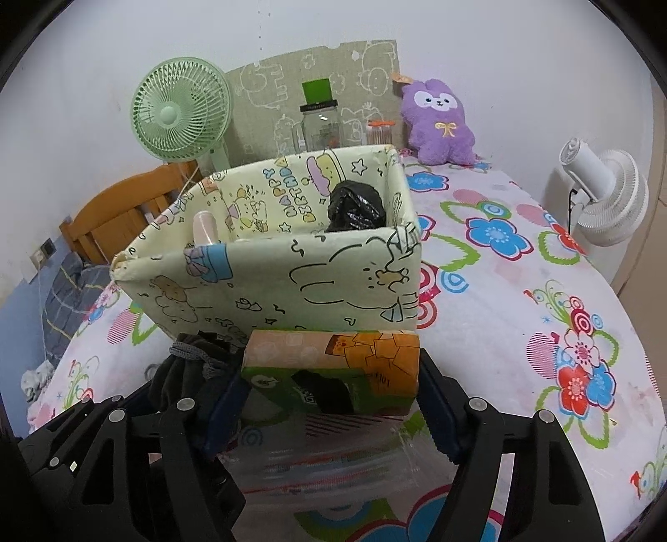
<question>Please determine how far apart the spot at (222, 149) and the spot at (301, 74) are. Give it in cm. Answer in a sentence.</question>
<answer>It comes to 25.3 cm.</answer>
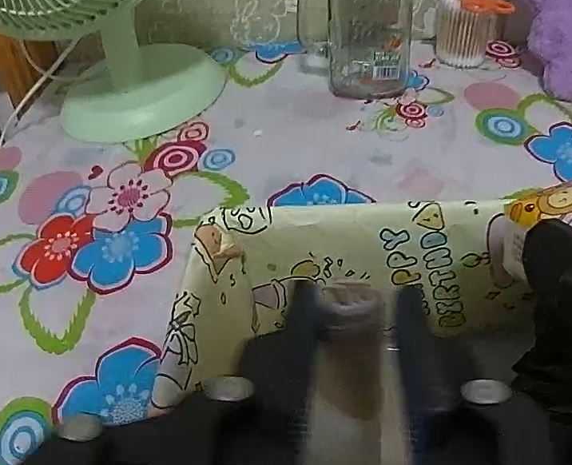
<question>Please determine how far apart the spot at (41, 170) and the spot at (216, 37) are. Give it in cm. Answer in a sentence.</question>
<answer>It comes to 26.3 cm.</answer>
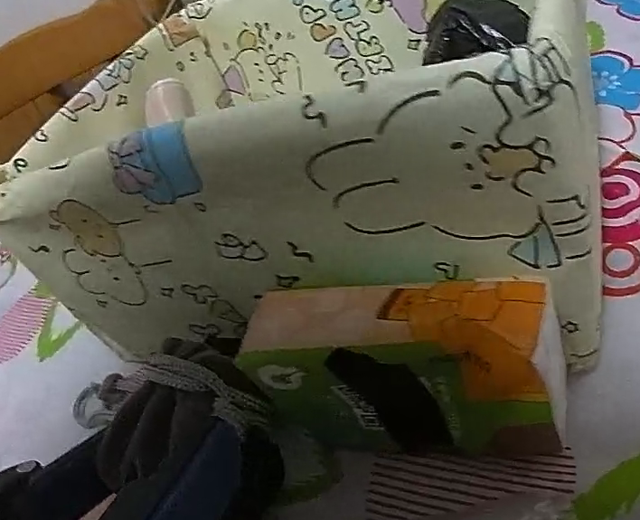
<question>Please determine how far apart the spot at (244, 324) and the spot at (201, 494) are. Give it in cm. Answer in a sentence.</question>
<answer>It comes to 8.3 cm.</answer>
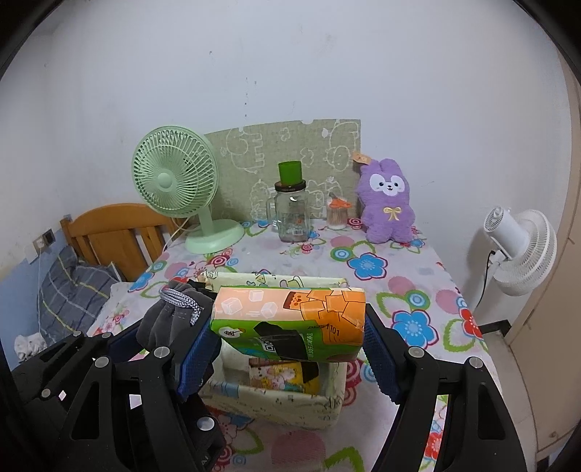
<question>Please determine how far apart the spot at (96, 254) and the spot at (139, 254) are. Give it in cm. Answer in a sentence.</question>
<answer>It comes to 38.5 cm.</answer>
